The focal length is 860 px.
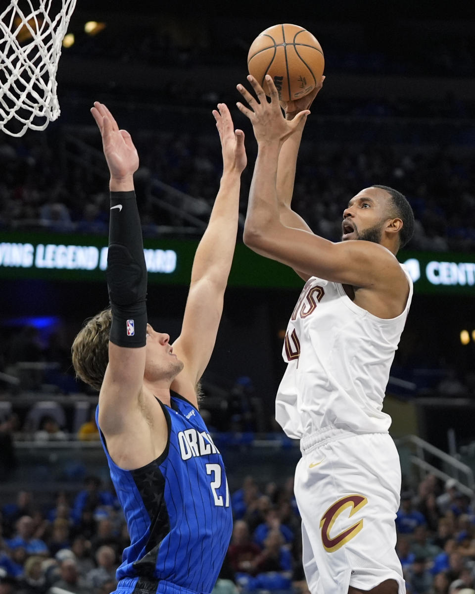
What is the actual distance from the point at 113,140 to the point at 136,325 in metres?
0.58

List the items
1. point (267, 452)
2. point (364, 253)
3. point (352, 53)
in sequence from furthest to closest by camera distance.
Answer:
point (352, 53), point (267, 452), point (364, 253)

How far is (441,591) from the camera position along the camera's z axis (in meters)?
9.34

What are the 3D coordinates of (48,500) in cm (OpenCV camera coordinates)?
(-244, 262, 1105)

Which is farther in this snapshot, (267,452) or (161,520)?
(267,452)

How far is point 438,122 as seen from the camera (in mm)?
21500

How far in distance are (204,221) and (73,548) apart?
945 centimetres

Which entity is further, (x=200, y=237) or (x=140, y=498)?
(x=200, y=237)

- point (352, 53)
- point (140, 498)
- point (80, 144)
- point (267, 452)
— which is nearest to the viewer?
point (140, 498)

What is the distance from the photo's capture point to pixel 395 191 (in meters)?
3.89

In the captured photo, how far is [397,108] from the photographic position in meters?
23.2

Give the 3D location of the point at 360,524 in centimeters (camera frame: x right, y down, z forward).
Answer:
(49, 91, 342)

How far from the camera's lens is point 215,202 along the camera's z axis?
4098mm

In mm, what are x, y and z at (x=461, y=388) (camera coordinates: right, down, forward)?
(4685, 1916, 17906)

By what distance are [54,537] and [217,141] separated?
13.1 metres

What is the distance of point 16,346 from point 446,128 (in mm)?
11948

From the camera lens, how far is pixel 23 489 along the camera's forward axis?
1120cm

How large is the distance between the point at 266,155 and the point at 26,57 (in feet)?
4.22

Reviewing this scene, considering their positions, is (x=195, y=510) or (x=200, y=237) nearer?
(x=195, y=510)

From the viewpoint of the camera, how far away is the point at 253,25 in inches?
1035

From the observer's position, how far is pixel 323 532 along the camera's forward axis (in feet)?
11.4

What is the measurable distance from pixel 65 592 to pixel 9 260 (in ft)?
28.3

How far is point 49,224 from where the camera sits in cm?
1568
